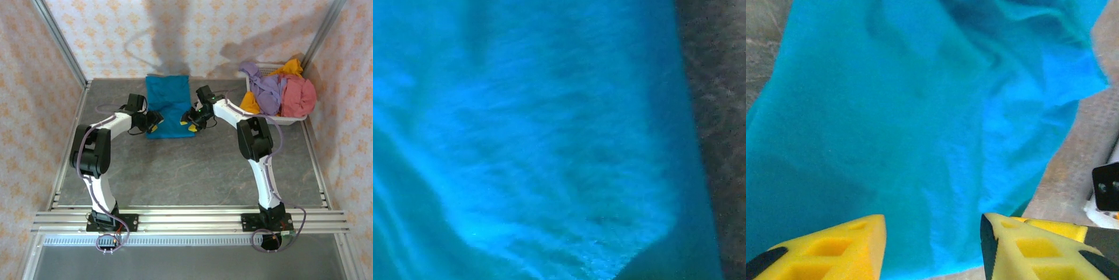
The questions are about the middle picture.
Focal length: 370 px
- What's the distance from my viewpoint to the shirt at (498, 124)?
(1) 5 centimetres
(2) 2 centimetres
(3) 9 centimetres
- (3)
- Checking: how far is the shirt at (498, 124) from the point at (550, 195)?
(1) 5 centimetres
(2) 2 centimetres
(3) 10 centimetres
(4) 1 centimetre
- (2)
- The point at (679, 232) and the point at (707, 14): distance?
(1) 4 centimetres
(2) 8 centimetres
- (1)
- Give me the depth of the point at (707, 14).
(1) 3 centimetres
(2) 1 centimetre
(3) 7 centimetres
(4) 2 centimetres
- (3)
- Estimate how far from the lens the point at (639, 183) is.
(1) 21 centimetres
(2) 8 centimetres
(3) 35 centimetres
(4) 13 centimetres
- (2)
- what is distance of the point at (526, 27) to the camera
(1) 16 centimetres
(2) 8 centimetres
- (2)
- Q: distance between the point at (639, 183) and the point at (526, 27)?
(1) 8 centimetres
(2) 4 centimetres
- (2)
